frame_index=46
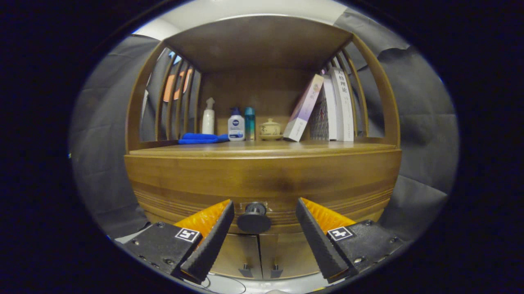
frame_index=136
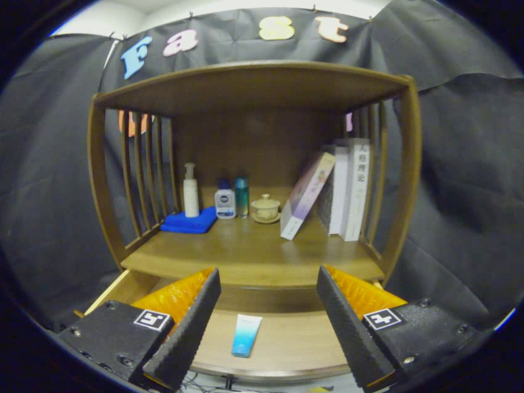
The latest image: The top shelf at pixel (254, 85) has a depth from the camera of 0.31 m.
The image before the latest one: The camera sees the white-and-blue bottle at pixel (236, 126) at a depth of 0.47 m.
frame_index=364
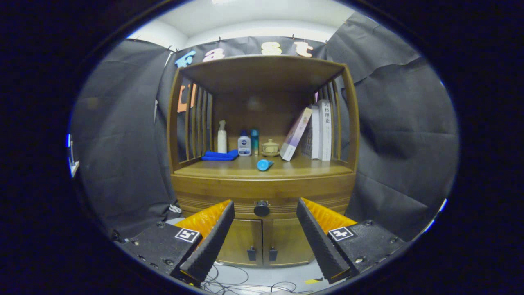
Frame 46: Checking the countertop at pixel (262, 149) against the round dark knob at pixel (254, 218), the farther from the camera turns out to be the countertop.
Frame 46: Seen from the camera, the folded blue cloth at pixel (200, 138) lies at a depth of 0.37 m.
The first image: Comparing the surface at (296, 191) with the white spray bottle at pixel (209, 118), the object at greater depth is the white spray bottle at pixel (209, 118).
